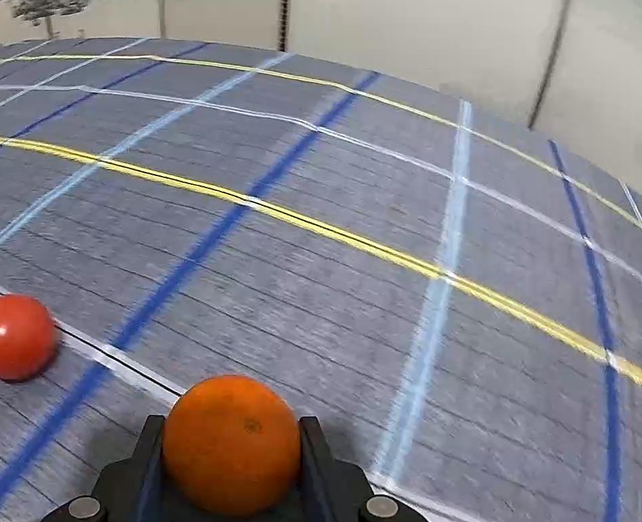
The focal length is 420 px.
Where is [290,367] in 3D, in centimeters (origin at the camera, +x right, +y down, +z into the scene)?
(-1.0, 3.7, 14.3)

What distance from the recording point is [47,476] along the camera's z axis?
3.70 inches

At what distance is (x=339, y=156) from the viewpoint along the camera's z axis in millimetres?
264

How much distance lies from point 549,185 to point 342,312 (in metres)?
0.252

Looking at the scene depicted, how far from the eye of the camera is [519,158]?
334 millimetres

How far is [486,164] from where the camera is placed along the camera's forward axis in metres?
0.304

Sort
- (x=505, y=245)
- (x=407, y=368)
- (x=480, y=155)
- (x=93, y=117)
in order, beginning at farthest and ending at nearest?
(x=480, y=155) > (x=93, y=117) > (x=505, y=245) > (x=407, y=368)

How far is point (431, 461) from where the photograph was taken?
0.125 metres

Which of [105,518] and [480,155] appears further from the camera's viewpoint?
[480,155]

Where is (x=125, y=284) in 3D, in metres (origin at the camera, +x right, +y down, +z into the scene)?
(-0.080, 0.008, 0.157)

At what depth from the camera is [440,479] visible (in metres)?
0.121

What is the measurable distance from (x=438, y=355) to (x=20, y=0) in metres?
1.684

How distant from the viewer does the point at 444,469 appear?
0.123 meters

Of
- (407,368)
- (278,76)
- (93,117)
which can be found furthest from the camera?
(278,76)

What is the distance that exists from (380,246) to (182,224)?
0.095 metres

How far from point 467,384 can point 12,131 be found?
355 millimetres

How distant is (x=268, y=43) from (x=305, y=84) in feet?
1.713

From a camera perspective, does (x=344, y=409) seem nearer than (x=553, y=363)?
Yes

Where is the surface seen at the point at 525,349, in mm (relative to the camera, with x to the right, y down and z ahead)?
(95, 36, 170)

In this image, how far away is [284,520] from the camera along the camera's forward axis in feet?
0.336

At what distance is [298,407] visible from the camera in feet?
0.431

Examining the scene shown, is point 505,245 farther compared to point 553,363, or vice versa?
point 505,245

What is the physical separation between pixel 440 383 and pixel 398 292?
0.046 metres
